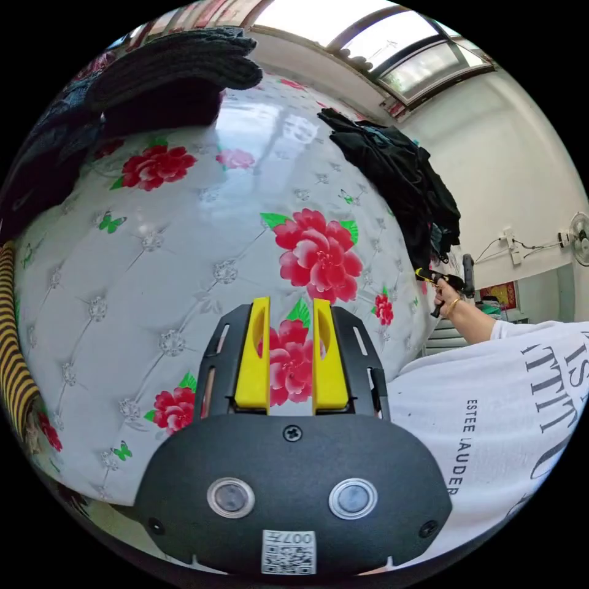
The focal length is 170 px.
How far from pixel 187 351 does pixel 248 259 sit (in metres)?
0.188

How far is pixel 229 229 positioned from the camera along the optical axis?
11.71 inches

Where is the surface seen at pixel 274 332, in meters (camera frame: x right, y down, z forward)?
(-0.041, 0.058, 0.300)

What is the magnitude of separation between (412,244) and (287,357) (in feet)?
2.374

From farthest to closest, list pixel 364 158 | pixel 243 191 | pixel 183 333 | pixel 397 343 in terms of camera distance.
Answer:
pixel 364 158, pixel 397 343, pixel 243 191, pixel 183 333

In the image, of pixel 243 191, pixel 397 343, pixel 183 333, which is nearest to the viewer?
pixel 183 333

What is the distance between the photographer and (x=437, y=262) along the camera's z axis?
2.899 feet

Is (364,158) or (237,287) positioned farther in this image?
(364,158)

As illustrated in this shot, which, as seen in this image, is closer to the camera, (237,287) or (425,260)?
(237,287)

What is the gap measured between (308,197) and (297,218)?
94mm

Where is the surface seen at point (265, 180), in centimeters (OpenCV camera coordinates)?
(-7.9, -28.9, 36.0)

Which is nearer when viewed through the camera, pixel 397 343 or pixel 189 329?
pixel 189 329

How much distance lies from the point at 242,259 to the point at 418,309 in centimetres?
64.8

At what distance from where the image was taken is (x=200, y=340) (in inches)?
9.50

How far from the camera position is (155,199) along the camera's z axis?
0.233 m

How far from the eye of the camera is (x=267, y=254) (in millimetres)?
324

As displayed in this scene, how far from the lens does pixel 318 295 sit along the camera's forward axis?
35.8 centimetres

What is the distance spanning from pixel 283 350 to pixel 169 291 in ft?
0.717

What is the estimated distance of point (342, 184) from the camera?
512 mm

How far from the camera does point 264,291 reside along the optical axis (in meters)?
0.306

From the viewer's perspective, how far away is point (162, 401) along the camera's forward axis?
0.623 feet

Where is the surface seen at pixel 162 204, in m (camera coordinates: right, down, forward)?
(-0.259, -0.182, 0.239)

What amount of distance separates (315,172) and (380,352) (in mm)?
568
